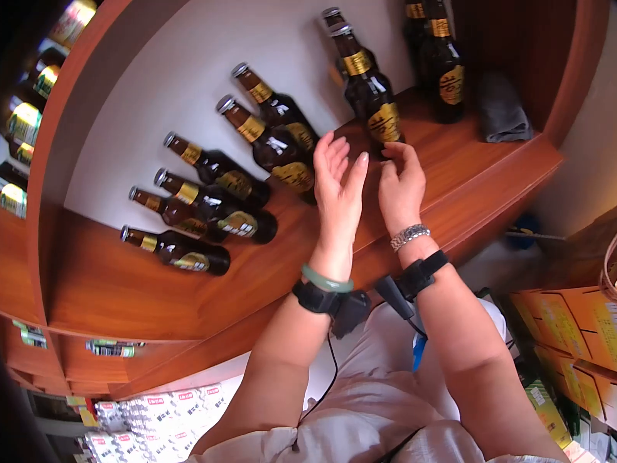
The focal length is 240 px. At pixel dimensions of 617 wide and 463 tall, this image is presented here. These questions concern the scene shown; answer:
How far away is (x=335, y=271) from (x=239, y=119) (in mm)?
233

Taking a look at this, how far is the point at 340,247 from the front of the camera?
0.981 ft

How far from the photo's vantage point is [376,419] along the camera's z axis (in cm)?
23.5

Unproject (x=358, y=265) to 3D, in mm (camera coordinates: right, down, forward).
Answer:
(82, 57, 388)

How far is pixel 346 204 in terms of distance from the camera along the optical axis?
28.5 centimetres

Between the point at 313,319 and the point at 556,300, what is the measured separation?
485 millimetres

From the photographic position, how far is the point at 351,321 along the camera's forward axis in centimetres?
30.1

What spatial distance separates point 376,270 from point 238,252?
1.020 ft

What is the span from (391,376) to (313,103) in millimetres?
578

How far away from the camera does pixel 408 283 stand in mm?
287

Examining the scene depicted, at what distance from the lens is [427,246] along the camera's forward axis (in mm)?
276

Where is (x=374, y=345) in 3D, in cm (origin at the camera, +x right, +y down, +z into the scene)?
(14.5, 26.2, 48.5)

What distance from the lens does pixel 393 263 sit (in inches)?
14.56

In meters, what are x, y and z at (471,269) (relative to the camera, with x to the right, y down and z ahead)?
(0.756, 0.175, 0.914)

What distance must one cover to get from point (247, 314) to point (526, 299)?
28.67 inches

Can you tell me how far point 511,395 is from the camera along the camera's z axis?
0.434ft

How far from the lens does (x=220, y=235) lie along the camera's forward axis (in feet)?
1.877

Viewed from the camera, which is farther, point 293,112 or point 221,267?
point 221,267

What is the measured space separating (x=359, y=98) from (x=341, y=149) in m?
0.089
